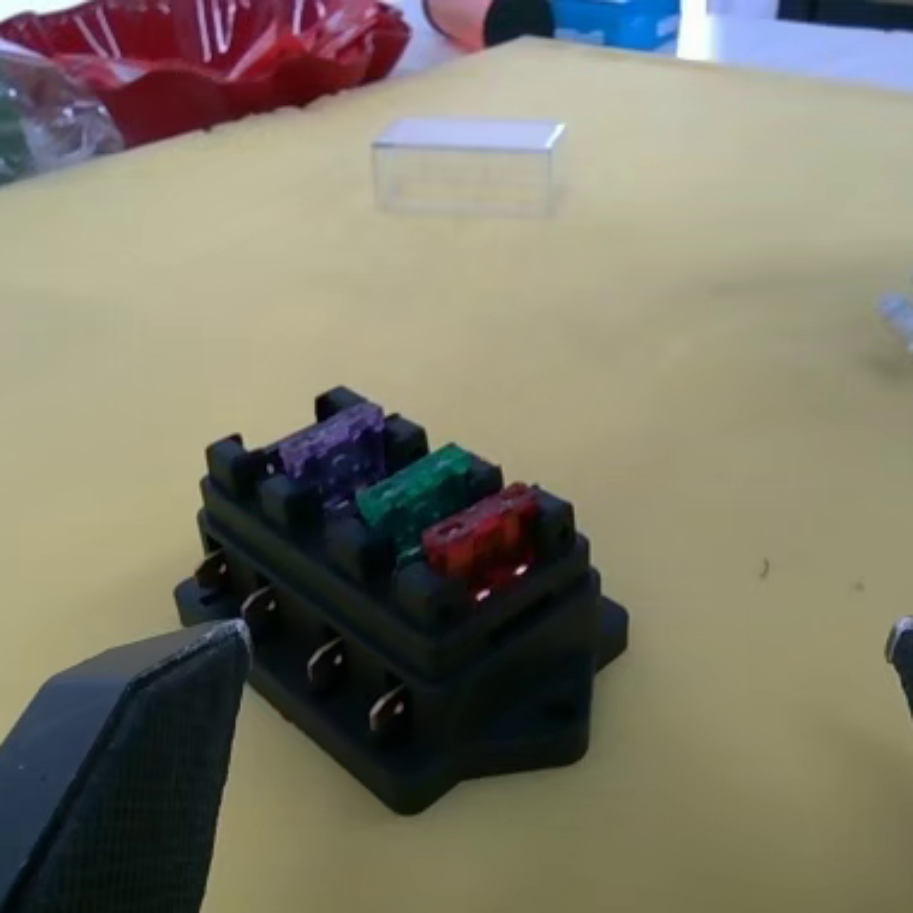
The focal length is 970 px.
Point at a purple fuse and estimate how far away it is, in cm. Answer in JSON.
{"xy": [332, 455], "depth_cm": 15.6}
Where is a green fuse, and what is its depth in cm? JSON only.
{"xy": [428, 491], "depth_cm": 14.6}
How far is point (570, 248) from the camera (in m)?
0.326
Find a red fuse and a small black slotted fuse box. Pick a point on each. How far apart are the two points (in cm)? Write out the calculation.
Red fuse: pixel (484, 546), depth ~ 13.7 cm
Small black slotted fuse box: pixel (424, 606), depth ~ 13.1 cm
Difference in the image plane ~ 1.2 cm
Depth difference = 13.7 - 13.1 = 0.6 cm
Total distance = sqrt(difference in the image plane**2 + depth difference**2) = sqrt(1.2**2 + 0.6**2) = 1.3 cm
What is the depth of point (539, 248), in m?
0.327
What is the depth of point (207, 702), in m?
0.092
